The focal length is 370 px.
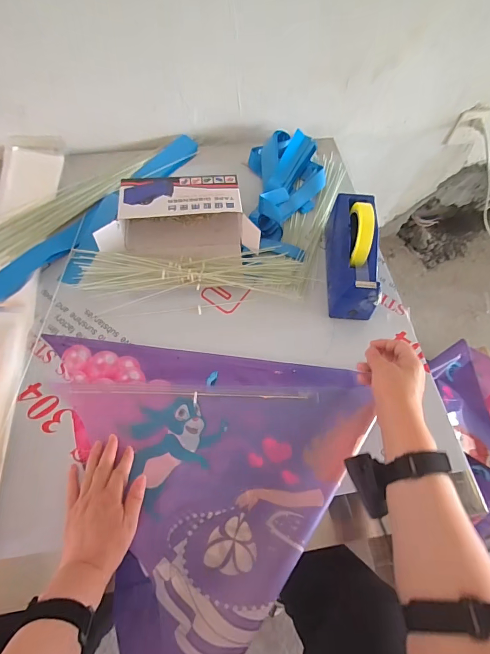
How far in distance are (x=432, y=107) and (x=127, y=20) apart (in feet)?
2.206

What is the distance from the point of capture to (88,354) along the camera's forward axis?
0.585 m

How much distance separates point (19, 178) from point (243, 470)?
67.8 centimetres

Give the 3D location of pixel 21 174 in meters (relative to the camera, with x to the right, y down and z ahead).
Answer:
(-0.433, -0.296, 0.712)

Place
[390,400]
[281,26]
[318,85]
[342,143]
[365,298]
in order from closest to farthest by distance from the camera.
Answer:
[390,400], [365,298], [281,26], [318,85], [342,143]

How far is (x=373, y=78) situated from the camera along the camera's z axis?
2.531 feet

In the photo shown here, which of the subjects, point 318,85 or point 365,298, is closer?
point 365,298

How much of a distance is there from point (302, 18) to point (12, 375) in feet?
2.604

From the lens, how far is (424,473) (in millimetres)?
383

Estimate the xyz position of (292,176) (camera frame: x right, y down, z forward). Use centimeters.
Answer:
(9.9, -31.1, 76.3)

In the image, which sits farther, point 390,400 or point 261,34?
point 261,34

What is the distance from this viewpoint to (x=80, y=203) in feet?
2.316

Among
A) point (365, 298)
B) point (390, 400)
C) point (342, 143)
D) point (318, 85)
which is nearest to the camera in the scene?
point (390, 400)

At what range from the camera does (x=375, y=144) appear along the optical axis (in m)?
0.909

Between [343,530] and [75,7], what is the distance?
95.7 cm

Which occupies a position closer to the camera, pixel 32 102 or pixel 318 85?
pixel 32 102

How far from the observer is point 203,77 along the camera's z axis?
726mm

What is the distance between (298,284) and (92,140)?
1.728 feet

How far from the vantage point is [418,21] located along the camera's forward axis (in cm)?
69.0

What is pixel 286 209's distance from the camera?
2.342 feet

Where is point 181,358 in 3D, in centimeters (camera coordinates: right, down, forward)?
(-10.0, 5.0, 58.2)

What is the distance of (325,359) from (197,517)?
1.003 ft

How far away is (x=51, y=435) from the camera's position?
0.525 metres
